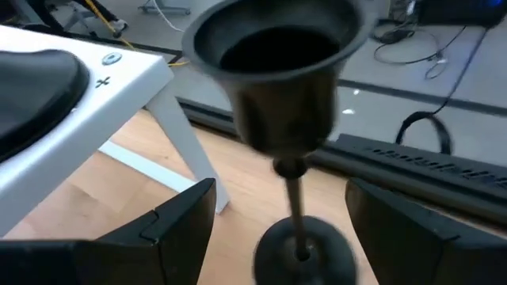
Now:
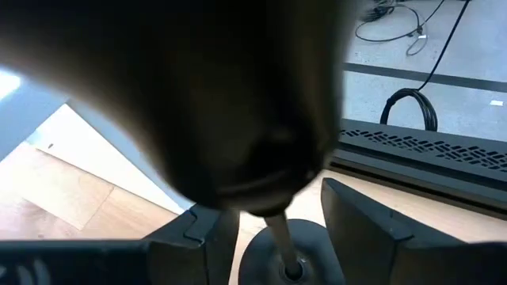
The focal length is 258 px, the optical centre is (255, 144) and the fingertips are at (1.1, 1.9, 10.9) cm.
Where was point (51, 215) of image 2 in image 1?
[94, 199]
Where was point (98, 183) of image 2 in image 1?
[137, 176]
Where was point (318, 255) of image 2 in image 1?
[325, 247]
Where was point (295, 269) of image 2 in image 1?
[304, 253]
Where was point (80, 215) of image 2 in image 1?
[118, 201]
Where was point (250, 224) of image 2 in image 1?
[265, 218]
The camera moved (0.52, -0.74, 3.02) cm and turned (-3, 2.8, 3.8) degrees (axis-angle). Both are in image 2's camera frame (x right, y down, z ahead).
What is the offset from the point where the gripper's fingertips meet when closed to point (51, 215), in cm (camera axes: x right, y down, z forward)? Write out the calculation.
Same point in image 1: (94, 199)
Lens distortion: small
Without the rotation = (94, 199) rotated by (3, -2.8, -3.8) degrees = (82, 198)
Disparity in x = 82 - 51 = 31 px
Pixels from centre = 82 - 255 = -173 px
Depth = (focal length × move right - pixels from centre × move ahead) / disparity = (258 × 0.52 - (-173) × 3.02) / 31 = (134.16 - (-522.46)) / 31 = 656.62 / 31 = 21.2 cm
Right of the camera ≈ -17.0 cm
Down from the camera ≈ 6.0 cm
Offset = (right, down, depth) - fingertips = (-17.0, 6.0, 21.2) - (1.1, 1.9, 10.9) = (-18.1, 4.1, 10.3) cm
Would closing now pinch that exact spot? no
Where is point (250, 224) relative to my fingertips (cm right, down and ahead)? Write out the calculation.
Same point in image 1: (265, 218)
Lens distortion: small
Without the rotation = (265, 218) rotated by (3, -2.8, -3.8) degrees = (257, 203)
Disparity in y = 203 - 224 = -21 px
Pixels from centre = 203 - 144 = 59 px
Depth = (focal length × move down - pixels from centre × move ahead) / disparity = (258 × (-0.74) - 59 × 3.02) / (-21) = (-190.92 - 178.18) / (-21) = -369.1 / (-21) = 17.6 cm
Right of the camera = (x - centre x) × depth / focal length = (250 - 255) × 17.6 / 258 = -0.3 cm
Down from the camera = (y - centre y) × depth / focal length = (224 - 144) × 17.6 / 258 = 5.5 cm
Offset = (right, down, depth) - fingertips = (-0.3, 5.5, 17.6) - (1.1, 1.9, 10.9) = (-1.4, 3.6, 6.7) cm
Would closing now pinch that exact spot? no
